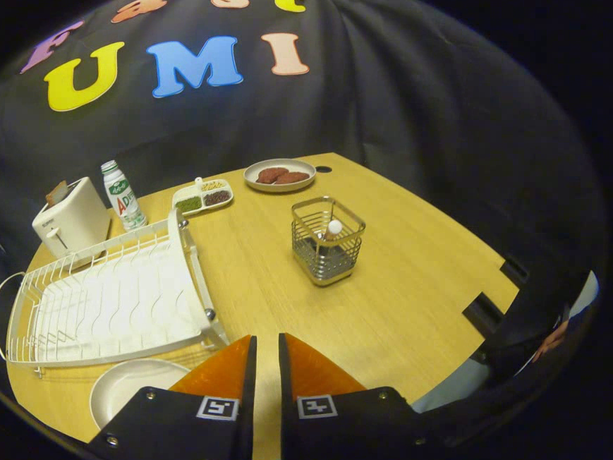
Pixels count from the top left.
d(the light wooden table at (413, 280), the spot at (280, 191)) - 15.3 inches
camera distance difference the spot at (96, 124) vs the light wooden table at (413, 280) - 4.5 inches
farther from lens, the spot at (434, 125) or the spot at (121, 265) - the spot at (434, 125)
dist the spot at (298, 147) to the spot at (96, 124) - 32.5 inches
